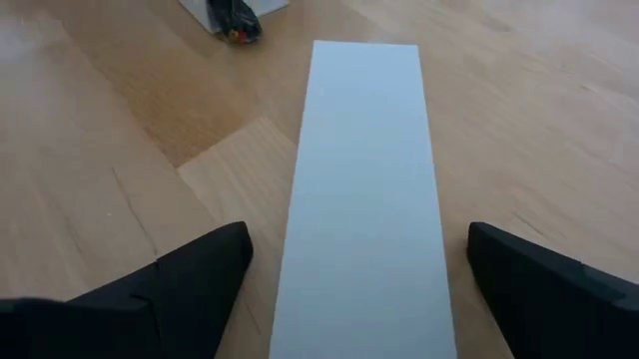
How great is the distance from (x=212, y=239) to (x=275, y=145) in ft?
0.173

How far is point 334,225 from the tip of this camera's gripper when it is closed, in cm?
0.7

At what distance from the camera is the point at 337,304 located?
9.4 centimetres

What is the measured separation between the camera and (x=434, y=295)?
0.311 feet

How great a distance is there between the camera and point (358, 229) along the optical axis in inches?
4.16

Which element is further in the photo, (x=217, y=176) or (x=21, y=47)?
(x=21, y=47)

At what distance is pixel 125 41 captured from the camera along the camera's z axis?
0.163 meters

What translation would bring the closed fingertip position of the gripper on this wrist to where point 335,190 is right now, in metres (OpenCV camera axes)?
(-0.005, -0.015, 0.004)

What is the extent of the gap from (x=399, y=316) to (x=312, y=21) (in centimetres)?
14.9

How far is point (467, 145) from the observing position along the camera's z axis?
0.131 m

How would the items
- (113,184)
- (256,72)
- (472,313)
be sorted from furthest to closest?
(256,72) > (113,184) > (472,313)

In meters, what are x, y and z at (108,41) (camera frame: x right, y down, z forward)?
(-0.107, -0.070, 0.163)

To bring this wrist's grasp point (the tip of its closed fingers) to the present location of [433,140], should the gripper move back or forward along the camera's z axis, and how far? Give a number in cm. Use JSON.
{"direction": "forward", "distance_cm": 2.4}

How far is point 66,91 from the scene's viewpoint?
146 millimetres

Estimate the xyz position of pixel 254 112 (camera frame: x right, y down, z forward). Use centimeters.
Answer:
(-2.9, -2.9, 14.0)

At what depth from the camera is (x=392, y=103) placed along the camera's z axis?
0.445 feet

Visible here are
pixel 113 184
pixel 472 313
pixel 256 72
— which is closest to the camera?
pixel 472 313

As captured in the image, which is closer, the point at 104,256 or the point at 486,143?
the point at 104,256

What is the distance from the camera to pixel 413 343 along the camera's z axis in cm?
8.8

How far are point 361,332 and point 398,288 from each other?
0.055 feet

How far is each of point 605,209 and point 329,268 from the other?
0.102 m

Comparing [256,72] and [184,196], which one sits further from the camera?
[256,72]

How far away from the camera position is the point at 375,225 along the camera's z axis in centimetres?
10.6

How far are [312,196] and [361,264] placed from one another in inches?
1.12

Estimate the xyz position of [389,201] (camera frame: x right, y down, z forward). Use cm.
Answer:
(2.3, 0.7, 11.1)

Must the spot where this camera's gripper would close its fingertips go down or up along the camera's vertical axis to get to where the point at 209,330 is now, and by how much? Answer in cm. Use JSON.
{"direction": "down", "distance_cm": 2.0}

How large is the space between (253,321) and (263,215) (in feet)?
0.114
